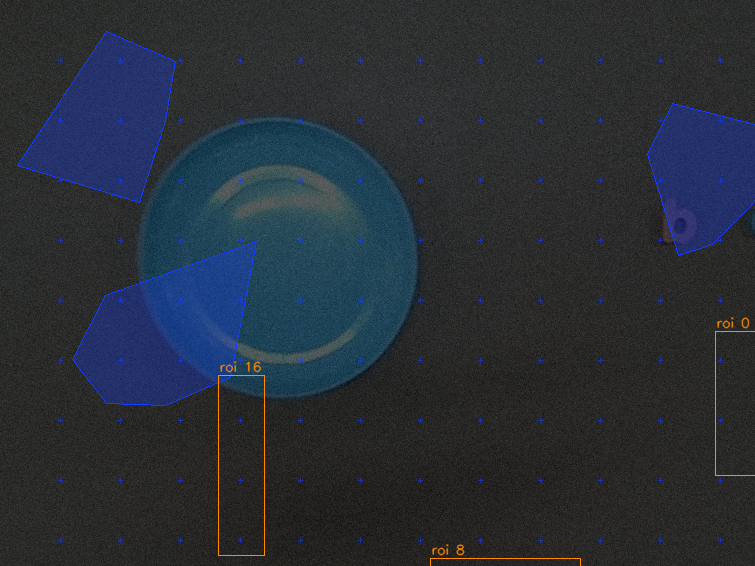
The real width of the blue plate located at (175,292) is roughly 19.9 cm.
